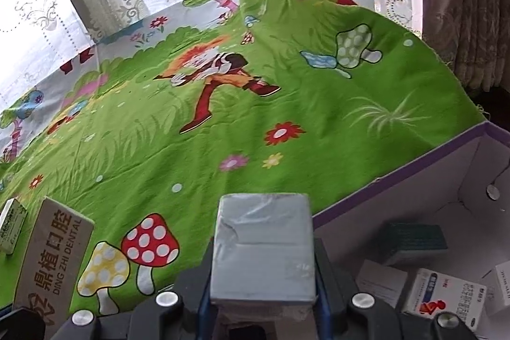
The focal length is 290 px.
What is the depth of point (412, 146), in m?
0.203
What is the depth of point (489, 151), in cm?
19.8
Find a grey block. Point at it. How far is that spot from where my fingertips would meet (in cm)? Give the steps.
Where the fingertips would meet: at (269, 248), depth: about 12.9 cm
Grey block: at (265, 249), depth: about 9.2 cm
Forward = object depth - fingertip depth = 9.2 - 12.9 = -3.7 cm
Right of the fingertips: about -0.2 cm
Down from the fingertips: about -1.1 cm
Total distance = sqrt(forward^2 + right^2 + down^2) = sqrt((-3.7)^2 + (-0.2)^2 + (-1.1)^2) = 3.9 cm
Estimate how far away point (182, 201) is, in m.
0.238
